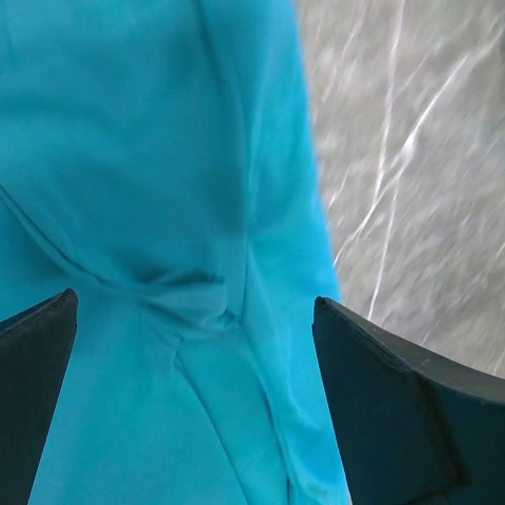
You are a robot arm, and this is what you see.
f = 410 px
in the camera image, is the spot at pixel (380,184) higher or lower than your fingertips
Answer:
Higher
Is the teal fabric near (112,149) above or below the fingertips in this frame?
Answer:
Above
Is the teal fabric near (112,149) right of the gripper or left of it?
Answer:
Left
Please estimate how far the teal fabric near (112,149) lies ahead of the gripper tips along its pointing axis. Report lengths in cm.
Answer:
About 7.0 cm
